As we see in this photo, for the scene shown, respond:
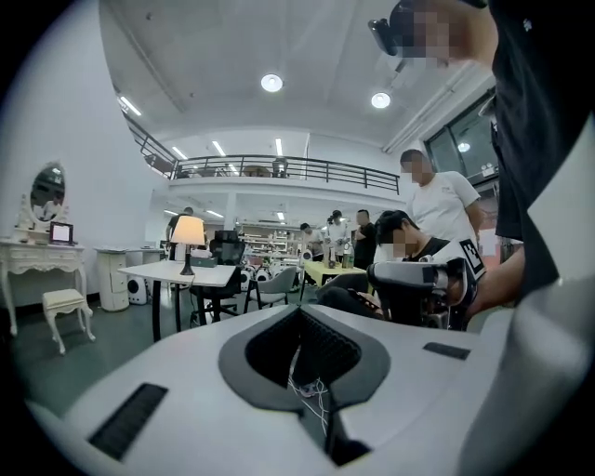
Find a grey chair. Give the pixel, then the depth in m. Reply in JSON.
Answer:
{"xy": [277, 284], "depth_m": 1.293}

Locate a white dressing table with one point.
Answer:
(37, 251)

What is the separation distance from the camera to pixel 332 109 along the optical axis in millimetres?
3507

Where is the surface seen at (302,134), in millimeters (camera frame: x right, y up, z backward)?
(168, 3679, -4333)

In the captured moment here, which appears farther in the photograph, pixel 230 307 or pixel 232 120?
pixel 232 120

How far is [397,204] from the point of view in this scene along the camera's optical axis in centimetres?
391.0

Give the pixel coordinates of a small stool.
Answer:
(67, 303)

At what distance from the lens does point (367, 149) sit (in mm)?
4236

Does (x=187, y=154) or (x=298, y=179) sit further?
(x=187, y=154)

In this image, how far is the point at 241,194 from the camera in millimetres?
3773

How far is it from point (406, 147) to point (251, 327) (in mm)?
5870

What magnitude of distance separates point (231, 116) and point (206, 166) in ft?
6.266

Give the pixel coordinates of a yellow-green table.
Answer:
(335, 271)

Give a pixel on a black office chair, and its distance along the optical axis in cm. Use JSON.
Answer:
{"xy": [224, 249], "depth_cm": 183.6}

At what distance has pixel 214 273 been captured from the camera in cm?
87.4

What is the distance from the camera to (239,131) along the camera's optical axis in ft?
13.386

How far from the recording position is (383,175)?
4.109m

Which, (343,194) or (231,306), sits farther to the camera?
(343,194)

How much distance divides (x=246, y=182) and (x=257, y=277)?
2561 mm

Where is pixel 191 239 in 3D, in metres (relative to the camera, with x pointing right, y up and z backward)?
(-0.621, -0.009, -0.704)

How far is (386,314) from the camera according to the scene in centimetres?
17.8

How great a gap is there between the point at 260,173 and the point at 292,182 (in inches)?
45.73

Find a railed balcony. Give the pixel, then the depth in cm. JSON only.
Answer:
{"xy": [279, 167], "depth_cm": 404.9}
